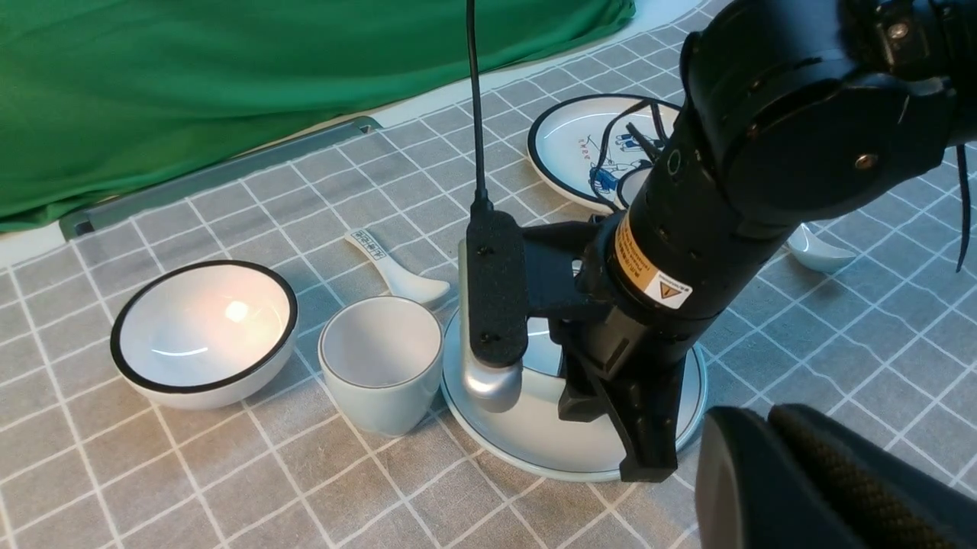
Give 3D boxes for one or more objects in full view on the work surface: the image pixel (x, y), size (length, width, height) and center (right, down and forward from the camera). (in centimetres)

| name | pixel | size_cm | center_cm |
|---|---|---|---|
| white bowl with black rim | [211, 335] | [11.2, 11.0, 5.2] | [-18.0, 5.0, 45.9] |

